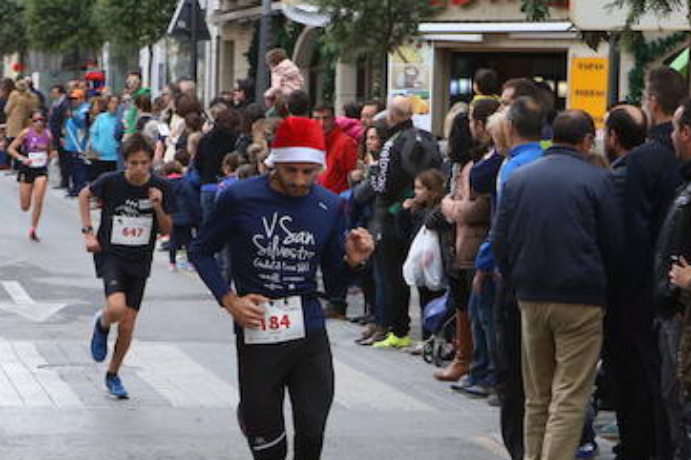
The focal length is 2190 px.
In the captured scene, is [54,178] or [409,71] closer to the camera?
[409,71]

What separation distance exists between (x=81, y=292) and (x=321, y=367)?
41.4 feet

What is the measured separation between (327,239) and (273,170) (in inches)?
14.8

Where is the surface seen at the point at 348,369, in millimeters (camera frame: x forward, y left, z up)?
(16720, -22, -1066)

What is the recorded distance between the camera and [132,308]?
14.8 m

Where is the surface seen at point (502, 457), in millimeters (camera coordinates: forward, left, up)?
(12767, -922, -1329)

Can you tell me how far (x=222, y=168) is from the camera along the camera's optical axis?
24058 millimetres

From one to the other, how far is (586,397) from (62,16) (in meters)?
50.7

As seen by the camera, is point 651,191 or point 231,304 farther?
point 651,191

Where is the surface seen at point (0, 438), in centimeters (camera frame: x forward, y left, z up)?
(1267, 200, -121)

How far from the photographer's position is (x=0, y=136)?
140 feet

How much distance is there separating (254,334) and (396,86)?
23.2 metres

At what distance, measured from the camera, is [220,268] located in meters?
9.50

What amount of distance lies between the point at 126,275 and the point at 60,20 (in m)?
46.7

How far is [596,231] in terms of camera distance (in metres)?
11.1

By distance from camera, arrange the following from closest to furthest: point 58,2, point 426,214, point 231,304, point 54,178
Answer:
point 231,304 < point 426,214 < point 54,178 < point 58,2

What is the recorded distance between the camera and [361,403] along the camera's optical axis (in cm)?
1476

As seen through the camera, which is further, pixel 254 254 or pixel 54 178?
pixel 54 178

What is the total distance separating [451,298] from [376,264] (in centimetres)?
248

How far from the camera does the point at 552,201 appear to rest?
11003 mm

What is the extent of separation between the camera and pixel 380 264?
732 inches

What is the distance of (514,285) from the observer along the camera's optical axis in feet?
36.9

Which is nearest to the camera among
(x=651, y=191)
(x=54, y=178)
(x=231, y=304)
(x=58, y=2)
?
(x=231, y=304)
